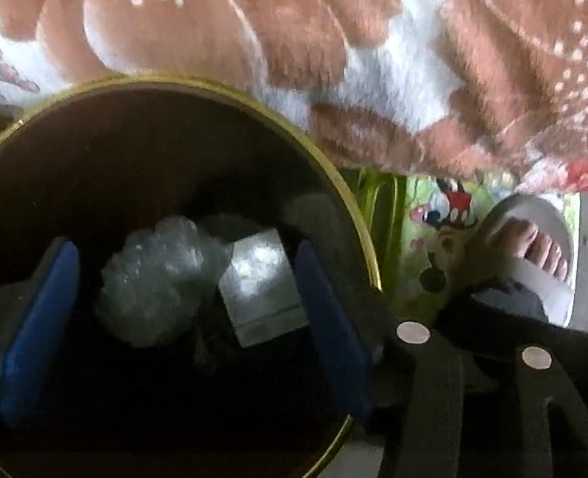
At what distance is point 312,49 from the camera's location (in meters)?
0.185

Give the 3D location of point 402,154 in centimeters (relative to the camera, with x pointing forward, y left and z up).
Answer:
(25.9, -6.5, 4.7)

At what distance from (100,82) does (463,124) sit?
19.6 centimetres

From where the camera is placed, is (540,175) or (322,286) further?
(540,175)

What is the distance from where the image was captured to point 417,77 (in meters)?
0.198

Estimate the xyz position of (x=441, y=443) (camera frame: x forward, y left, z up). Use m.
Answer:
(0.064, -0.024, -0.033)

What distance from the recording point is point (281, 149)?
0.711 feet

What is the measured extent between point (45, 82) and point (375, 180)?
347 mm

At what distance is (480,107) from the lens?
21.0cm

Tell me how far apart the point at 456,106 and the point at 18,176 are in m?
0.255

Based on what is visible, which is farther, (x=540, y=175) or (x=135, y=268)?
(x=135, y=268)

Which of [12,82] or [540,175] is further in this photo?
[540,175]

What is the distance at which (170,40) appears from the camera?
184 mm

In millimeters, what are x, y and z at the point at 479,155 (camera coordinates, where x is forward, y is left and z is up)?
(262, -117, 45)

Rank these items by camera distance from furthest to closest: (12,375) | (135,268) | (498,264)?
1. (498,264)
2. (135,268)
3. (12,375)

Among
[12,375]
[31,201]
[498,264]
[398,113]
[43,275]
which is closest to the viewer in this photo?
[12,375]

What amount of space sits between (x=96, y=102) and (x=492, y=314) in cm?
27.4

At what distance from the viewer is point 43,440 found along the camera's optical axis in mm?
224

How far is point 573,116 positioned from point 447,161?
0.283ft

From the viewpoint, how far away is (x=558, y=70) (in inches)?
7.05

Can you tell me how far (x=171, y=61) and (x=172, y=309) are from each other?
0.663ft

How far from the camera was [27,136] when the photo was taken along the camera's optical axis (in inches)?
8.70

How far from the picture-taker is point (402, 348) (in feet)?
0.274
